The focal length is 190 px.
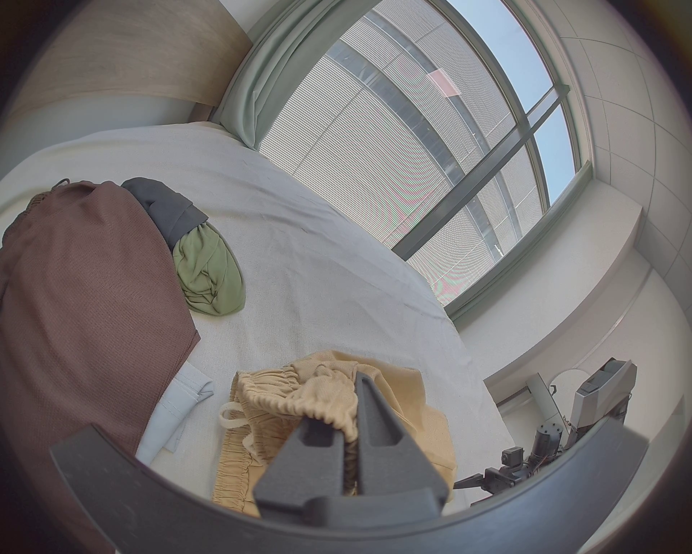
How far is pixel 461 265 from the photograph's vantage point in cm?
166.3

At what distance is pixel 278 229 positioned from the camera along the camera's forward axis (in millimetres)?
457

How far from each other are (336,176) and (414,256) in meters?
0.896

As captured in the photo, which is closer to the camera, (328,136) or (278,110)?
(278,110)

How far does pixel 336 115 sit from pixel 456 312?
2086 mm

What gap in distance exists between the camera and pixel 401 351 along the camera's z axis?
0.465 meters

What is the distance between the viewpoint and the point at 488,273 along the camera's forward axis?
5.381 ft

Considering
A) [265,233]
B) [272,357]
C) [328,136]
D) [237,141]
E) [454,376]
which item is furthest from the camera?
[328,136]

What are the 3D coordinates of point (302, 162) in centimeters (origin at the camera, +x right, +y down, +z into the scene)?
(-26.7, -71.3, 102.7)

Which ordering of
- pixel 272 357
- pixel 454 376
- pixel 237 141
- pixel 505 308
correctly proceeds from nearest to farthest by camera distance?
pixel 272 357
pixel 454 376
pixel 237 141
pixel 505 308

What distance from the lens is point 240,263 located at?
0.983 feet

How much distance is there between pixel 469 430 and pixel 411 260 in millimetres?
1306

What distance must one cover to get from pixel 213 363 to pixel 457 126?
170.5cm

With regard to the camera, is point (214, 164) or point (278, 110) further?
point (278, 110)

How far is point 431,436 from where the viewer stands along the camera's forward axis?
24.8cm

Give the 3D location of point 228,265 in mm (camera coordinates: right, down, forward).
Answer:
(-169, -18, 242)

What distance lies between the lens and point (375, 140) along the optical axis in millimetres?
998

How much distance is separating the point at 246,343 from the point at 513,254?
2290mm

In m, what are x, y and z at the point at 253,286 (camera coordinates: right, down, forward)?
(-0.152, 0.014, 0.291)

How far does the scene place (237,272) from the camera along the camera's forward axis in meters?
0.252

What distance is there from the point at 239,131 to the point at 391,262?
1111mm

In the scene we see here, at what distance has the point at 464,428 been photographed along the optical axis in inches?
15.41

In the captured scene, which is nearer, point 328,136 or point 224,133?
point 224,133
